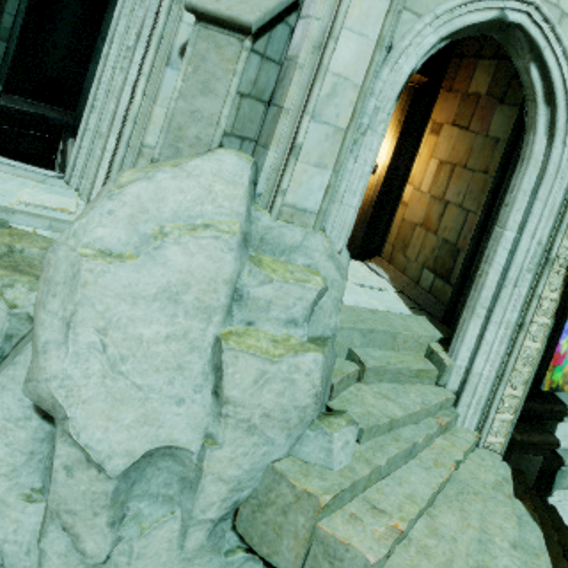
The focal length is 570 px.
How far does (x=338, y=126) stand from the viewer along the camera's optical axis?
5.95 meters

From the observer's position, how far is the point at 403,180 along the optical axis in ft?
40.8

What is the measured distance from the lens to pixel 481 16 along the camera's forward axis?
242 inches

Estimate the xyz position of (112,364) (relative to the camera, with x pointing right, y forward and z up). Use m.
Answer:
(-1.40, 5.37, -0.64)

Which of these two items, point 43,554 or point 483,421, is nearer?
point 43,554

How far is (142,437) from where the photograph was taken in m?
5.51

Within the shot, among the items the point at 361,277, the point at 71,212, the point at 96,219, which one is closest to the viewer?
the point at 96,219

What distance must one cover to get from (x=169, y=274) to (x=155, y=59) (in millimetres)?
2819

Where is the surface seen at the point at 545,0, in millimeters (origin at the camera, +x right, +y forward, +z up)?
(3297, 6327, 3585)

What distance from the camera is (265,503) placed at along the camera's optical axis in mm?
6127

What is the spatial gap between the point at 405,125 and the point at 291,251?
7.12 m

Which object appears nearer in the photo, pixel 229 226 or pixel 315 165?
pixel 229 226

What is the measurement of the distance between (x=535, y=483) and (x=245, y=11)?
335 inches

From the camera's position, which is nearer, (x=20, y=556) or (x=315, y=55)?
(x=315, y=55)

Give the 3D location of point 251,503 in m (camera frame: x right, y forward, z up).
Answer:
(-0.26, 6.20, -2.11)

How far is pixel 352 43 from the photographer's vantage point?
5.63 m

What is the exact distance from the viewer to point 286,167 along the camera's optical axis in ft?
19.5

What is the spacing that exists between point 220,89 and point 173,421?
324 centimetres

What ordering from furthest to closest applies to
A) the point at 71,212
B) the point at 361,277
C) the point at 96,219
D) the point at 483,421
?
the point at 361,277 → the point at 71,212 → the point at 483,421 → the point at 96,219

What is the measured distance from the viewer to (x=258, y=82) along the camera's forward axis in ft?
20.4

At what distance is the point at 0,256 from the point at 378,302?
5779 millimetres

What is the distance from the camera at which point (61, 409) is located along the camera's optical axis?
17.4ft

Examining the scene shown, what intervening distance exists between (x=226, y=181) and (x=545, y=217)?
464 centimetres
